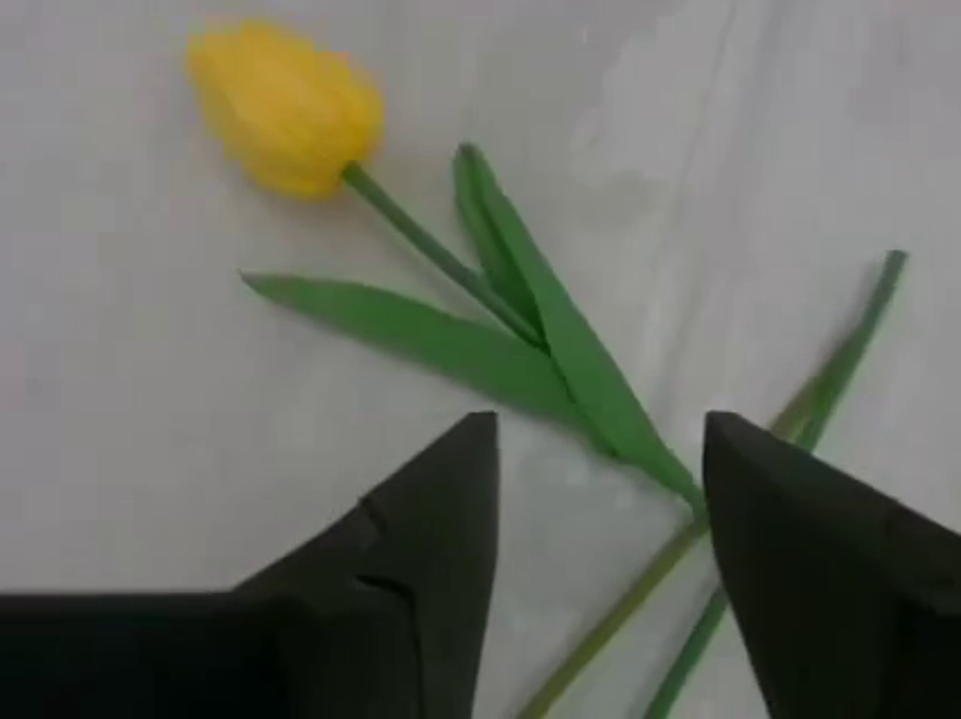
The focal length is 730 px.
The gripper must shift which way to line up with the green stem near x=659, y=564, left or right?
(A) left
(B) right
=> B
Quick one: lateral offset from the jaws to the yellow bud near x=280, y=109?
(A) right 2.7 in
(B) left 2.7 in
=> B
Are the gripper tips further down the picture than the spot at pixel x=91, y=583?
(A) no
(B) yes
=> A
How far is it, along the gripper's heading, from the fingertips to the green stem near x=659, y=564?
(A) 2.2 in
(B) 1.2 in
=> A
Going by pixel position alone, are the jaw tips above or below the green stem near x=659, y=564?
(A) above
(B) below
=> A
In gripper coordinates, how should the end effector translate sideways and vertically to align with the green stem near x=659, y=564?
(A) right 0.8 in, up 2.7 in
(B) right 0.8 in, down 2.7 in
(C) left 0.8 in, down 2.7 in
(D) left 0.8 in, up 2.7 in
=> B
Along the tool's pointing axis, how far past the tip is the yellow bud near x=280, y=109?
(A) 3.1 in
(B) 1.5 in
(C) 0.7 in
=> A
